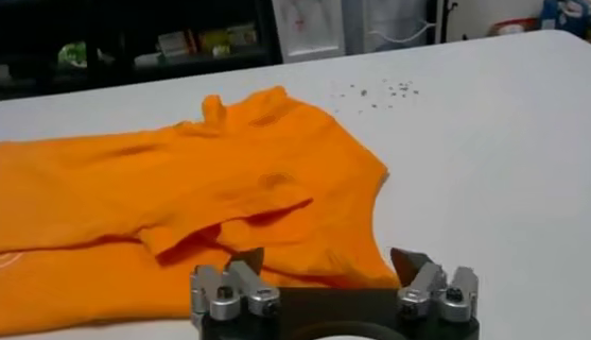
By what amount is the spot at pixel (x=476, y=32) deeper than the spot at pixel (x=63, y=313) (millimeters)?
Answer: 1622mm.
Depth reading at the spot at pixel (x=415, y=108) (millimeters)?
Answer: 421mm.
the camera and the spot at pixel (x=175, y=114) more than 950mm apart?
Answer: No.
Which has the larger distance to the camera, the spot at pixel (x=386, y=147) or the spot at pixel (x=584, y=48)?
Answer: The spot at pixel (x=584, y=48).
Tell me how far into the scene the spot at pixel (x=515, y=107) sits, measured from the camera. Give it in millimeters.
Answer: 386mm.
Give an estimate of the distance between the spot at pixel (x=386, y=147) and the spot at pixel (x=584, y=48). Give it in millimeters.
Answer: 361mm.
